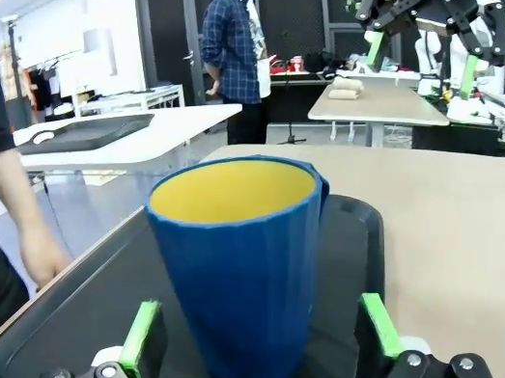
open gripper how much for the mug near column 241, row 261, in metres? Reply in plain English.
0.071 m wide.
